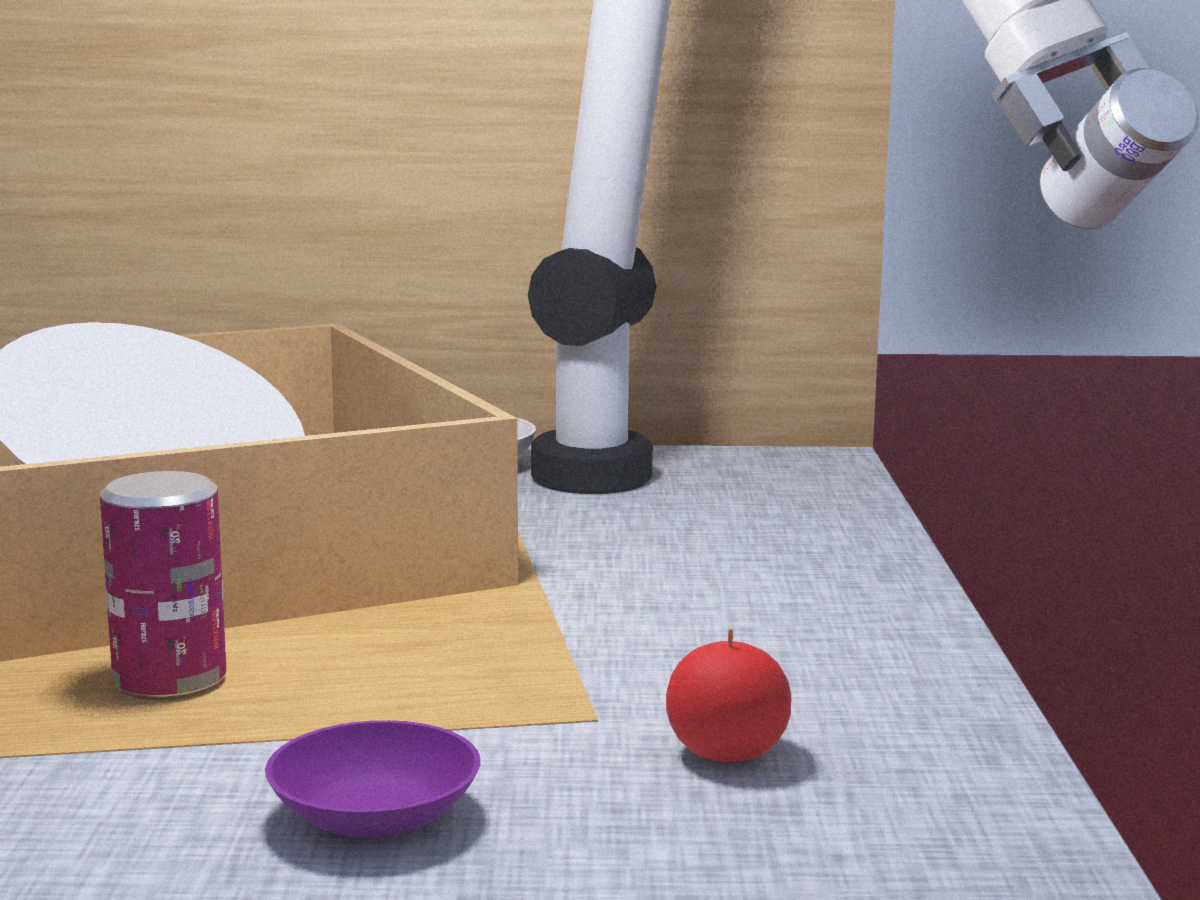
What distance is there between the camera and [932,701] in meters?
0.992

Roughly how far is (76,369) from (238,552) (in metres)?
0.262

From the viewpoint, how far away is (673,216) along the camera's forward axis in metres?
1.590

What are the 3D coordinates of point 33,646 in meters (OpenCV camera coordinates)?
(-0.349, 0.121, 1.044)

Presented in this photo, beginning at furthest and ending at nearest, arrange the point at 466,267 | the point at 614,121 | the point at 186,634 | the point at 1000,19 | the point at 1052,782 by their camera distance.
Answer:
the point at 466,267
the point at 614,121
the point at 1000,19
the point at 186,634
the point at 1052,782

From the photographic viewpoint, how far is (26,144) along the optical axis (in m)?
1.573

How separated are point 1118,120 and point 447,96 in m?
0.645

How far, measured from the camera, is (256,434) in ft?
4.171

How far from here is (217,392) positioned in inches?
51.08

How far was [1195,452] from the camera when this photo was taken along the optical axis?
174.01 inches

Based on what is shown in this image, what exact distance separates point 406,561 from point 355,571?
3.6cm

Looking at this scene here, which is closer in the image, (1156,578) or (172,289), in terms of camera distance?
(172,289)

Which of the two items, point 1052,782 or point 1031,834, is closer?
point 1031,834

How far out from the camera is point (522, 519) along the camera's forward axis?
52.89 inches

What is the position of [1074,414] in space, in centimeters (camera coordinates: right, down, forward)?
(135.5, -10.1, 483.4)

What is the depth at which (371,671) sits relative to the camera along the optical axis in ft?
3.370

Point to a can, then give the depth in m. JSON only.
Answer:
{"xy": [163, 584], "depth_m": 0.960}

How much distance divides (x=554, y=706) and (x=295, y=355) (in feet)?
1.982
